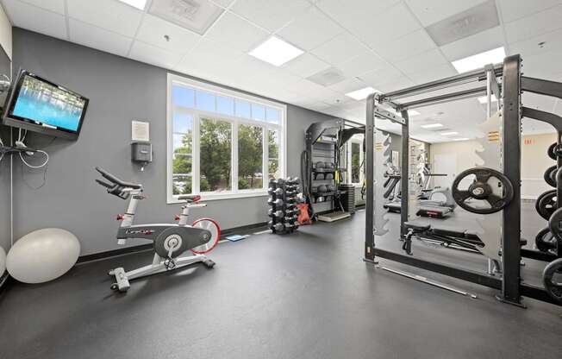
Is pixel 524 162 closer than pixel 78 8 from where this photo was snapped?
No

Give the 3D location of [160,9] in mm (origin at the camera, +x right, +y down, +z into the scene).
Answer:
(-1329, -1882, 2584)

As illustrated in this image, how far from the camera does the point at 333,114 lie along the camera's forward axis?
7270 millimetres

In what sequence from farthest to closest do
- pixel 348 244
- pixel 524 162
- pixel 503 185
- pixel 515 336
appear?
pixel 524 162 > pixel 348 244 > pixel 503 185 > pixel 515 336

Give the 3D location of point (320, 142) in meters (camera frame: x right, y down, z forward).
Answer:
(1.14, -1.06, 6.77)

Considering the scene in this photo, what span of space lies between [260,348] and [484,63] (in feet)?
16.6

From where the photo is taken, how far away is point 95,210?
3354mm

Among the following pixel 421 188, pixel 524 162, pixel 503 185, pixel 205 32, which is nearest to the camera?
pixel 503 185

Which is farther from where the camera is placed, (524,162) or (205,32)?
(524,162)

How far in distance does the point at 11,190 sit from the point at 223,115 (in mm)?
3242

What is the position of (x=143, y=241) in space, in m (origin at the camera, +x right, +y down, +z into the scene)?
(-2.22, 1.00, 3.78)

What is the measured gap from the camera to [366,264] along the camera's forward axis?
3.23m

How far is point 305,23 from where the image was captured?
9.35ft

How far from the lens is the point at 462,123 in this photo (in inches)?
322

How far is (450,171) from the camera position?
1309cm

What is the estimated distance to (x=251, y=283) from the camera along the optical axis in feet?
8.84

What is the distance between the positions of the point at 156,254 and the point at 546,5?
5201 millimetres

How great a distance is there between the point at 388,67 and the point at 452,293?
3500 mm

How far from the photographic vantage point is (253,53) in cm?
357

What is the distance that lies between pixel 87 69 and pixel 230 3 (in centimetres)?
234

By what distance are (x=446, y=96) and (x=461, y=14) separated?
2.99 ft

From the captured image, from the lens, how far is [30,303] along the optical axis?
2.24 metres

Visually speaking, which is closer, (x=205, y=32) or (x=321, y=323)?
(x=321, y=323)
